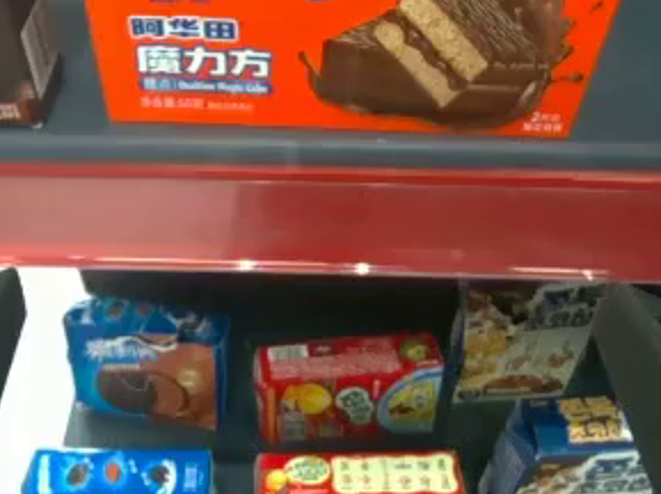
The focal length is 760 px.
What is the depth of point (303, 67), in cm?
23.9
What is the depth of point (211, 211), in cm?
25.1
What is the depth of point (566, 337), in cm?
56.0
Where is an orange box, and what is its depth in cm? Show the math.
Position in the image: (291, 26)
Edge pixels: (92, 30), (604, 30)
Size in pixels = 604 − 92 = 512 px
True size ≈ 15.6 cm
Distance = focal length × true size ÷ size in pixels = 760 × 15.6 ÷ 512 = 23.2 cm
